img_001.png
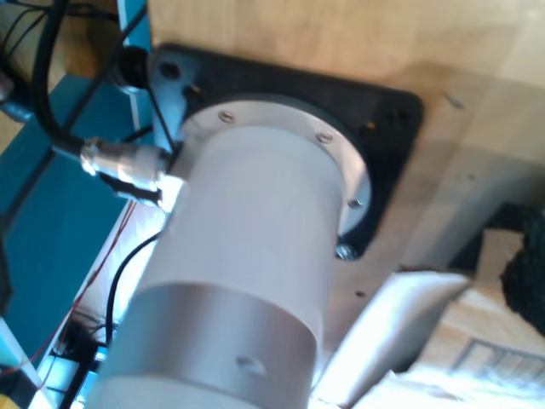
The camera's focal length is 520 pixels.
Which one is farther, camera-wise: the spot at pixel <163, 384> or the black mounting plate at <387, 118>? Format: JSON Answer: {"result": "black mounting plate at <387, 118>"}
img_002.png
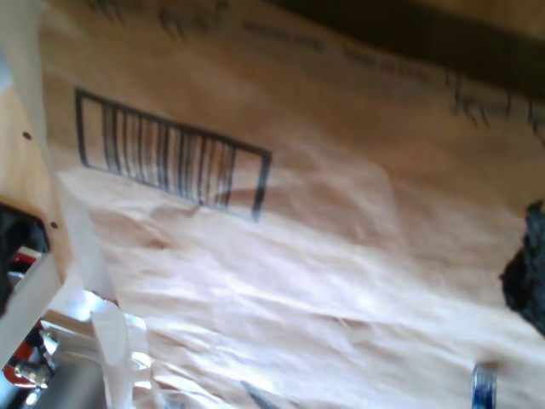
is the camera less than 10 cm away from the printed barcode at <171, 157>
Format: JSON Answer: {"result": false}
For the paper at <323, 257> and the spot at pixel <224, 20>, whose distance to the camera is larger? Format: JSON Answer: {"result": "paper at <323, 257>"}
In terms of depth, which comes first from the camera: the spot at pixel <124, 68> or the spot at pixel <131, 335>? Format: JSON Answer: {"result": "spot at pixel <124, 68>"}
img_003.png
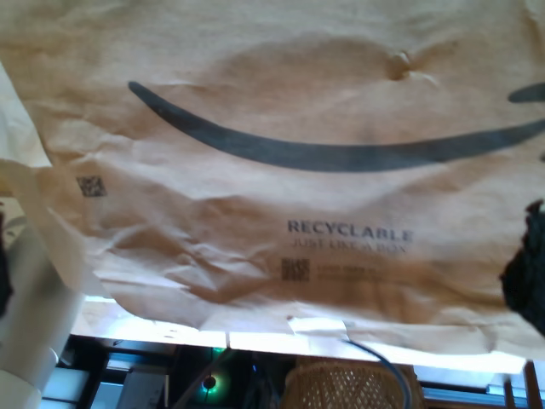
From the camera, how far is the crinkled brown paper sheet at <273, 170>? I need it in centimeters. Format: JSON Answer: {"result_cm": 34.7}
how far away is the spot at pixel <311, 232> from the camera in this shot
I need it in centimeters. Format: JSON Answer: {"result_cm": 38.8}
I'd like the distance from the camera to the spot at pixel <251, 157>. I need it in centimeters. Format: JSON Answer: {"result_cm": 34.1}
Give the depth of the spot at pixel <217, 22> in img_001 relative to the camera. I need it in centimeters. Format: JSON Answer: {"result_cm": 25.7}
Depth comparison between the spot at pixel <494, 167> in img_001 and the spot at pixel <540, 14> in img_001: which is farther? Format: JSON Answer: {"result": "spot at pixel <494, 167> in img_001"}
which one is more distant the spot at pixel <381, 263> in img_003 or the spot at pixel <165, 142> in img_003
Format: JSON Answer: {"result": "spot at pixel <381, 263> in img_003"}
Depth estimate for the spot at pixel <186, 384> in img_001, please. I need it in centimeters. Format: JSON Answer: {"result_cm": 18.4}
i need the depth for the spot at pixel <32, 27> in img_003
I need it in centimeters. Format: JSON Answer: {"result_cm": 29.3}
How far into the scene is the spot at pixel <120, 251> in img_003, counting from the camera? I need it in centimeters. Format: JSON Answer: {"result_cm": 42.4}
